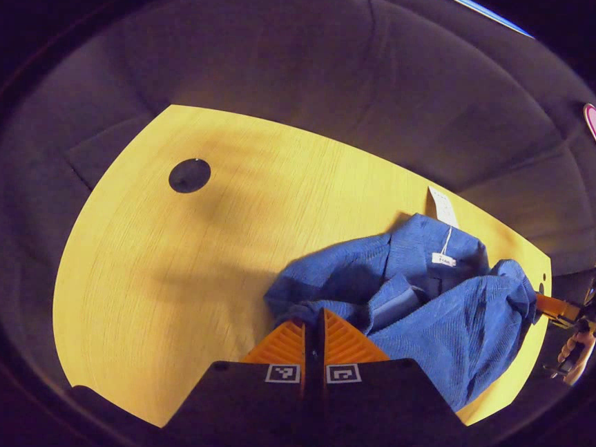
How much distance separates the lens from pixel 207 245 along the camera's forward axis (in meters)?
0.25

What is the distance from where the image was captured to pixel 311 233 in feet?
0.91

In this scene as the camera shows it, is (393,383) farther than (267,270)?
No

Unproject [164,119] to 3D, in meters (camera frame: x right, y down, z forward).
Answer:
(-0.255, -0.223, 0.317)

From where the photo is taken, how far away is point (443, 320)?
7.44 inches

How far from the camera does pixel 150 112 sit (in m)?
0.29

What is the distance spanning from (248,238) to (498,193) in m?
0.41

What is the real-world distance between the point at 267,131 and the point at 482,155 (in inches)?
12.99

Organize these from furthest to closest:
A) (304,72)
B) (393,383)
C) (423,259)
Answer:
(423,259)
(304,72)
(393,383)

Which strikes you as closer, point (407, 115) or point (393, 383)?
point (393, 383)

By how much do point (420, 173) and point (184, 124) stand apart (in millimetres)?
414

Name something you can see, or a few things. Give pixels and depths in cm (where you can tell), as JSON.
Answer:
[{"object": "blue garment", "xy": [423, 305]}, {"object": "white tag", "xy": [443, 206], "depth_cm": 30.4}, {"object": "wooden table", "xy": [161, 271], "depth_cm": 22.8}]

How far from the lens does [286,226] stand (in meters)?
0.28

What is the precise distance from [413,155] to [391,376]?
0.32 m

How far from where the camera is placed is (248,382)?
0.204 feet

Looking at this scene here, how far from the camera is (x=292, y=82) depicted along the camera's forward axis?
21.4 cm

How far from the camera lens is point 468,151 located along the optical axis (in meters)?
0.22

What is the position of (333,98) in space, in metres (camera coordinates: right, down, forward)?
(0.039, -0.171, 0.224)
